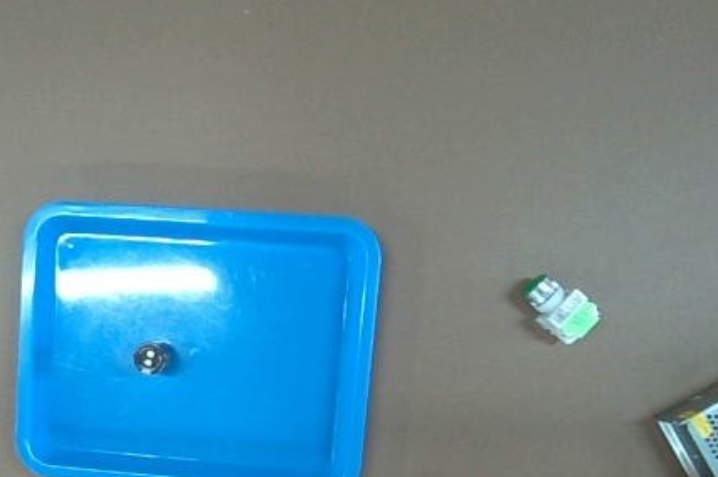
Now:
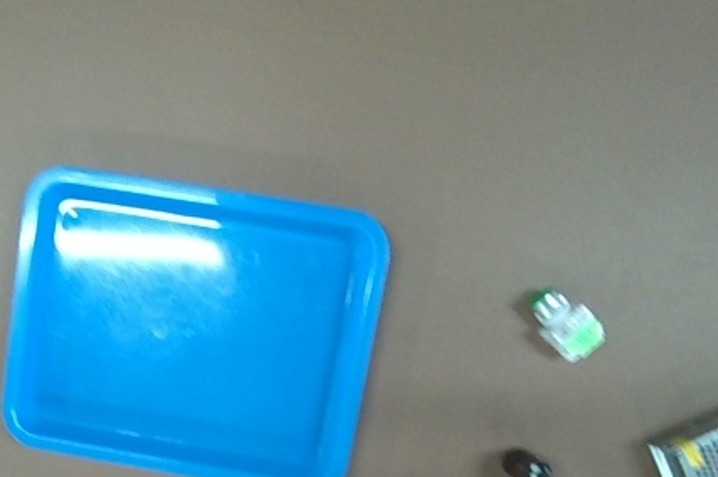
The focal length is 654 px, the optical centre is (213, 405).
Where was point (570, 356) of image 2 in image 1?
[569, 340]
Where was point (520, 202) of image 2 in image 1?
[503, 195]
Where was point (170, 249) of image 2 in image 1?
[168, 271]
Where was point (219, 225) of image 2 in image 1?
[213, 244]
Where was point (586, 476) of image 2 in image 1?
[598, 456]
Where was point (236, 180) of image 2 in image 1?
[226, 199]
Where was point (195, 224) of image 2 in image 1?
[190, 245]
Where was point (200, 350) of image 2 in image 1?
[206, 367]
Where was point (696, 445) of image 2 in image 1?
[704, 415]
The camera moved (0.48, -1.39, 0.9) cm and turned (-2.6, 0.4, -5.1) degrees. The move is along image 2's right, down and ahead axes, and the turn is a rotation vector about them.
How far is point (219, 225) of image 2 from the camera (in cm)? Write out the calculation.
In image 1: (213, 244)
Lens distortion: small
Corrected for the turn = (213, 244) rotated by (2.6, -0.4, 5.1) degrees = (224, 213)
Parallax in y = 213 − 225 = -12 px
Pixels from centre = 213 − 405 = -192 px
Depth = (focal length × move down − pixels from centre × move ahead) / parallax = (654 × (-1.39) − (-192) × 0.9) / (-12) = (-909.06 − (-172.8)) / (-12) = -736.26 / (-12) = 61.4 cm
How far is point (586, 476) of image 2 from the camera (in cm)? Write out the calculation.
In image 1: (598, 456)
Lens distortion: small
Corrected for the turn = (598, 456) rotated by (2.6, -0.4, 5.1) degrees = (586, 460)
Parallax in y = 460 − 476 = -16 px
Pixels from centre = 460 − 405 = 55 px
Depth = (focal length × move down − pixels from centre × move ahead) / parallax = (654 × (-1.39) − 55 × 0.9) / (-16) = (-909.06 − 49.5) / (-16) = -958.56 / (-16) = 59.9 cm
